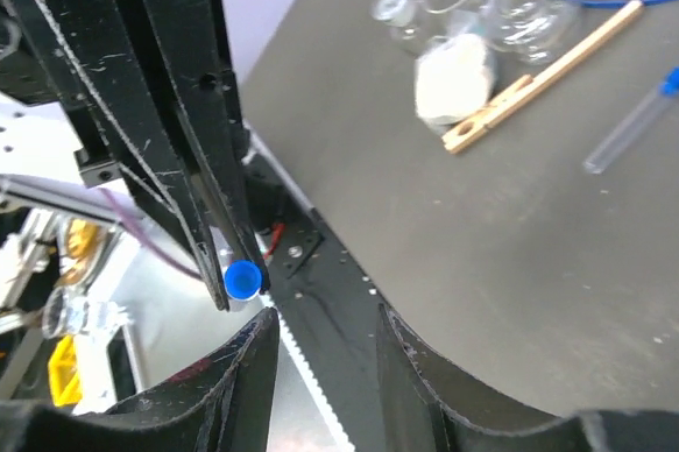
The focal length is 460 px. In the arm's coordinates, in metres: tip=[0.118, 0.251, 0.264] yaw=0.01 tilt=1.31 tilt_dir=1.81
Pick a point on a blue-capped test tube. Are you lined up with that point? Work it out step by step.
Blue-capped test tube: at (660, 98)
Going straight down, the gripper lands at: (559, 373)
Offset right in the picture ≈ 0.103 m
Offset up in the picture ≈ 0.186 m
Picture right, in the arm's axes = (cos(yaw), sin(yaw)) = (cos(0.01), sin(0.01)) = (1.000, 0.010)
Picture up, in the arm's axes = (-sin(yaw), cos(yaw)) = (-0.010, 1.000)
Move = offset right × picture right + offset up × picture up = 0.103 × (1.000, 0.010) + 0.186 × (-0.010, 1.000) = (0.101, 0.187) m
Target = tip + move = (0.118, 0.251) + (0.101, 0.187) = (0.219, 0.438) m
Distance to move = √(0.101² + 0.187²) = 0.213 m
Lined up (within 0.02 m)? 0.213 ≥ 0.02, so no
